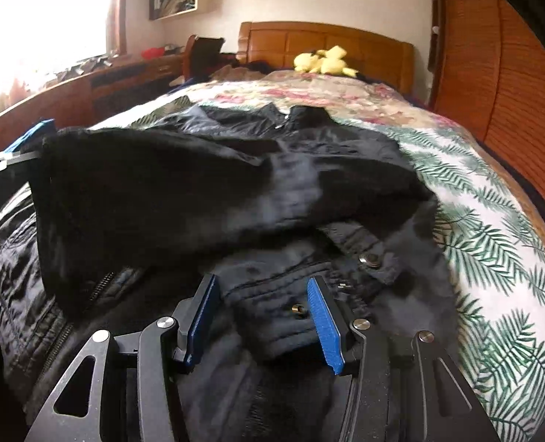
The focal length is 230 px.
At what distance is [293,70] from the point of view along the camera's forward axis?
53.61 inches

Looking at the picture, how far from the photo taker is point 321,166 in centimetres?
19.7

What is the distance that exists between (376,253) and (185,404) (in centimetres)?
16.5

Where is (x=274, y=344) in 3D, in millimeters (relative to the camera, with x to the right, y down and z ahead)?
(1, 66, 109)

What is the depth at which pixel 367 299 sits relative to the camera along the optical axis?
0.147 meters

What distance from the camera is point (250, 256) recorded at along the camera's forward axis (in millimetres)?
154

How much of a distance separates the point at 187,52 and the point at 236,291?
146.8cm

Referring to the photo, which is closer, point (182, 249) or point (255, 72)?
point (182, 249)

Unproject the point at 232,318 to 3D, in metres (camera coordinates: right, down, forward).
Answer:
(-0.024, 0.059, 0.128)

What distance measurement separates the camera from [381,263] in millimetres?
156

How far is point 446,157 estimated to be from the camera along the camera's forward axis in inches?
15.52

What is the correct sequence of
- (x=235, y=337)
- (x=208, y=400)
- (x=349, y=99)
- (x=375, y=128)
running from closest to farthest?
(x=208, y=400) → (x=235, y=337) → (x=375, y=128) → (x=349, y=99)

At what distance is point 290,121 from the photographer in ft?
1.478

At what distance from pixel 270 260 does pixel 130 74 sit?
1693mm

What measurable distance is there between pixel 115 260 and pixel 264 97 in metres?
0.822

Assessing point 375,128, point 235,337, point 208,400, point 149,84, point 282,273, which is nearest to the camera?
point 208,400

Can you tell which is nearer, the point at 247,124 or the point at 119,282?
the point at 119,282

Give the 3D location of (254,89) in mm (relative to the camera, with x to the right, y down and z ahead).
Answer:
(-85, -665, 1004)

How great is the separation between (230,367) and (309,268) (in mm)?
81

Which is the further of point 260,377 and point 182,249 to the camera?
point 182,249

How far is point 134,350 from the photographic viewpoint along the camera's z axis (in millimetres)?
60

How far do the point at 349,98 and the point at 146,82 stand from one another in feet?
4.584

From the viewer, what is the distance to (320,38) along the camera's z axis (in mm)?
1348
